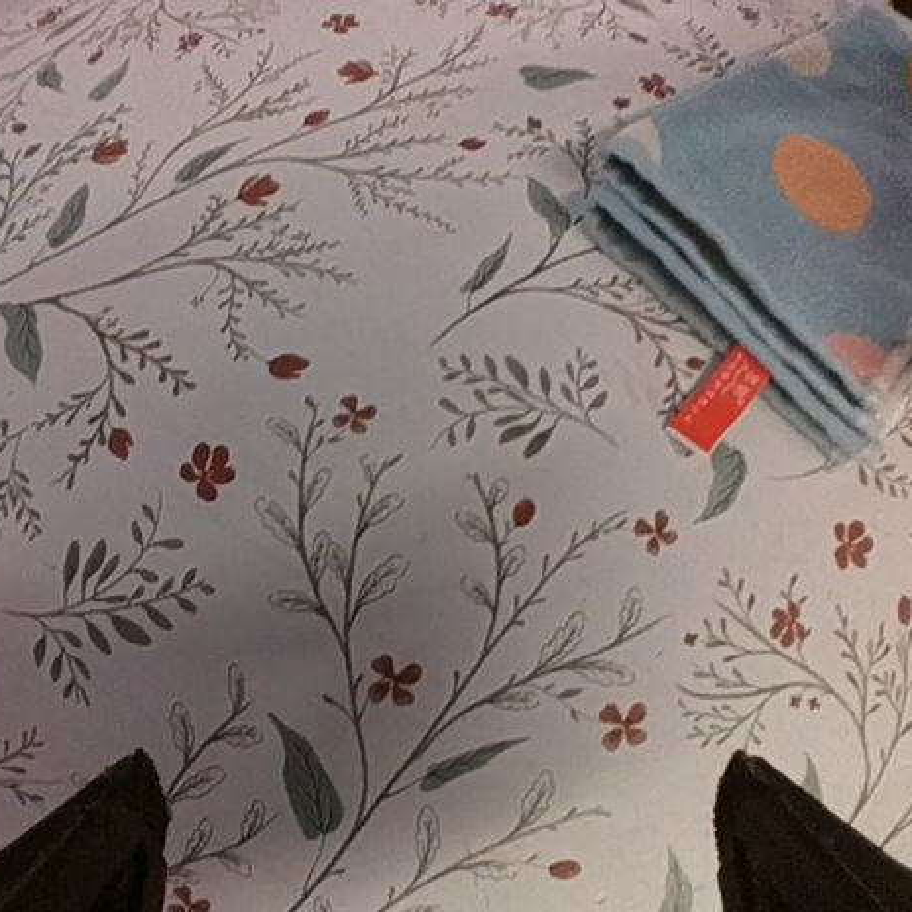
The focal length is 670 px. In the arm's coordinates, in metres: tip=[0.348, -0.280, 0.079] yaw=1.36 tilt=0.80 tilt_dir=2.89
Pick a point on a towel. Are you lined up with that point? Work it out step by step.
Towel: pixel (818, 219)
Spot straight below the gripper: (430, 761)
Error right in the picture ≈ 0.138 m
Error up in the picture ≈ 0.171 m
Picture right, in the arm's axes = (cos(yaw), sin(yaw)) = (cos(1.36), sin(1.36)) = (0.209, 0.978)
Picture up, in the arm's axes = (-sin(yaw), cos(yaw)) = (-0.978, 0.209)
Move = error right × picture right + error up × picture up = 0.138 × (0.209, 0.978) + 0.171 × (-0.978, 0.209) = (-0.138, 0.171) m
Goal = tip + move = (0.348, -0.280) + (-0.138, 0.171) = (0.210, -0.109) m
Length of the move = √((-0.138)² + 0.171²) = 0.220 m
Lined up (within 0.02 m)? 0.220 ≥ 0.02, so no
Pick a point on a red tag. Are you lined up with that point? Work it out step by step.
Red tag: pixel (720, 399)
Spot straight below the gripper: (430, 761)
Error right in the picture ≈ 0.088 m
Error up in the picture ≈ 0.101 m
Picture right, in the arm's axes = (cos(yaw), sin(yaw)) = (cos(1.36), sin(1.36)) = (0.209, 0.978)
Picture up, in the arm's axes = (-sin(yaw), cos(yaw)) = (-0.978, 0.209)
Move = error right × picture right + error up × picture up = 0.088 × (0.209, 0.978) + 0.101 × (-0.978, 0.209) = (-0.080, 0.107) m
Goal = tip + move = (0.348, -0.280) + (-0.080, 0.107) = (0.268, -0.173) m
Length of the move = √((-0.080)² + 0.107²) = 0.134 m
Lined up (within 0.02 m)? 0.134 ≥ 0.02, so no
